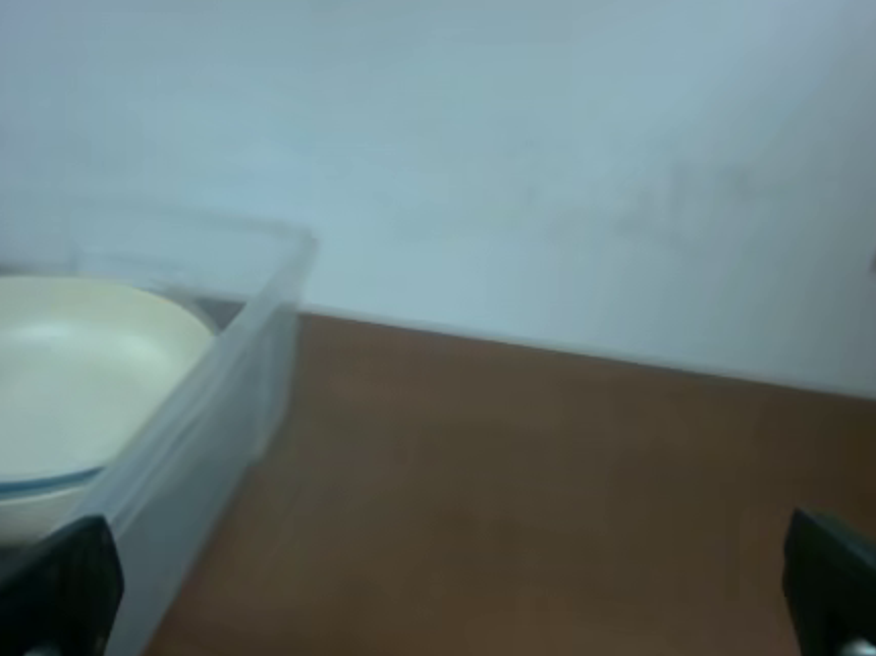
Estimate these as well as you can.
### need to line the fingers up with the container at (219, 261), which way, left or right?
left

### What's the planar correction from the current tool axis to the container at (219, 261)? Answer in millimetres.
left 159 mm; down 94 mm

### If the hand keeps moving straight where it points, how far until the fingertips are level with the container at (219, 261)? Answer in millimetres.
373 mm

